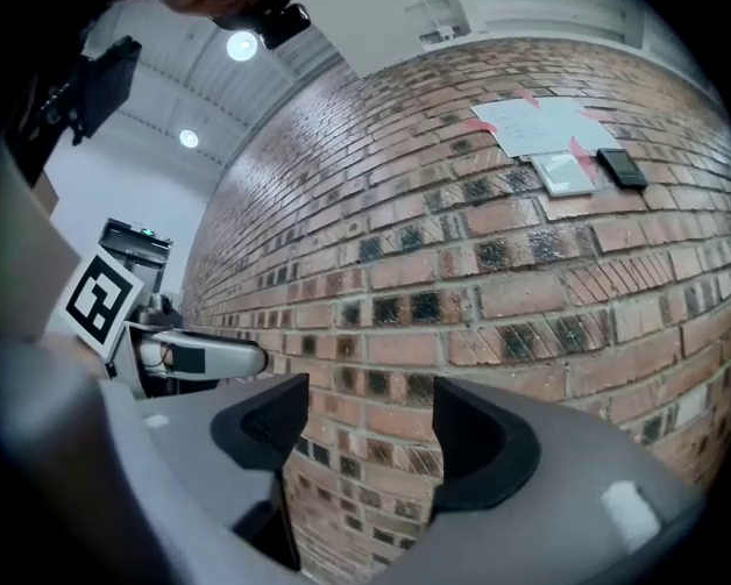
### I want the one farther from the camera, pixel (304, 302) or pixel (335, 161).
pixel (335, 161)

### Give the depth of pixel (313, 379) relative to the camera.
32.9 cm

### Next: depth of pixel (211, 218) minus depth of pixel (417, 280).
163.8 cm

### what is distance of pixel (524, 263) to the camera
18.5 cm

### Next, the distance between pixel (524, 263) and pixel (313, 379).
40.9 cm

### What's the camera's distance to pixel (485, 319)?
20.2 cm

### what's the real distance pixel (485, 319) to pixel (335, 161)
56.2 cm

